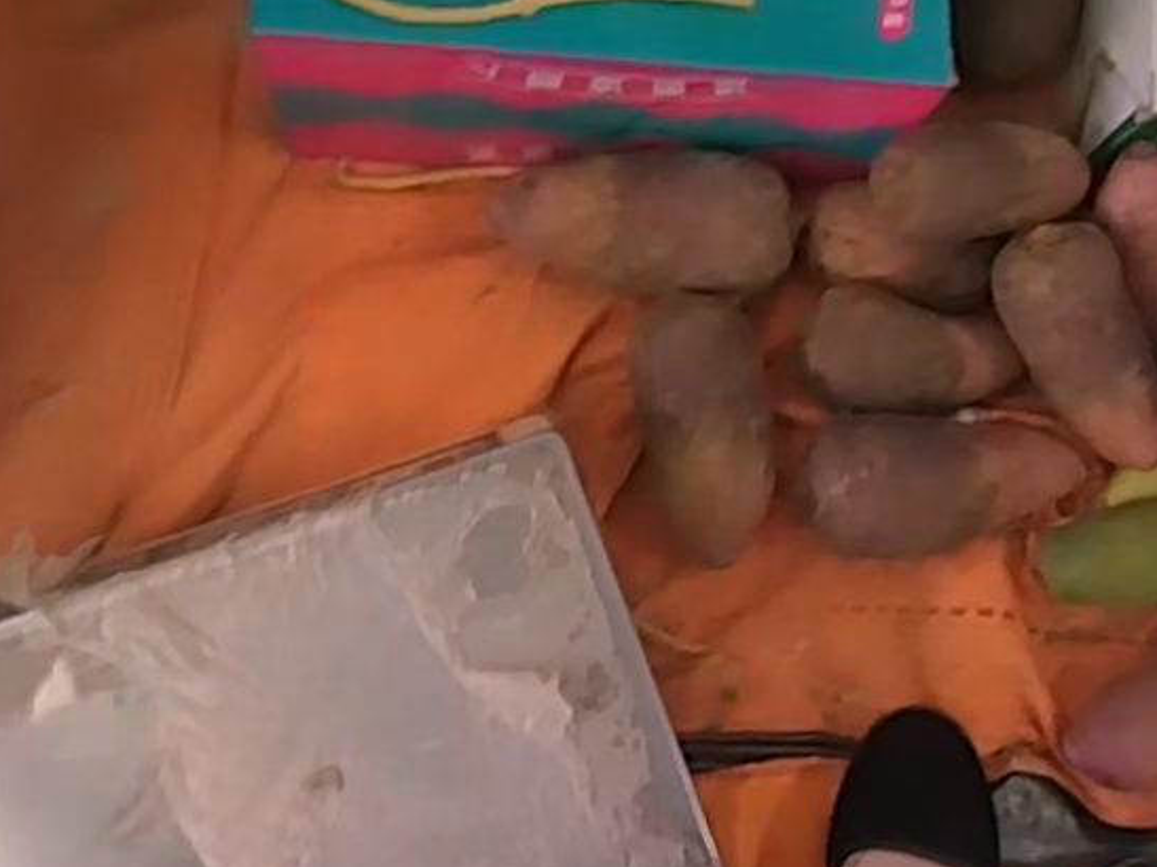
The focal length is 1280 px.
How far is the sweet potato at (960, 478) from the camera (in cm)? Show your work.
Edges: (797, 480), (1087, 480)
Real span ≈ 15.6 cm
Span in the image = 1087 - 797 = 290 px
Depth = focal length * real span / span in the image = 1280 * 15.6 / 290 = 68.9 cm
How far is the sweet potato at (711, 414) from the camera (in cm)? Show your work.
Edges: (689, 294), (721, 565)
Real span ≈ 14.4 cm
Span in the image = sqrt((721 - 689)^2 + (565 - 294)^2) = 273 px
Depth = focal length * real span / span in the image = 1280 * 14.4 / 273 = 67.5 cm
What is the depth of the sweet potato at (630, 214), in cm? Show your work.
Edges: (501, 222), (795, 222)
Real span ≈ 15.7 cm
Span in the image = 795 - 501 = 294 px
Depth = focal length * real span / span in the image = 1280 * 15.7 / 294 = 68.4 cm
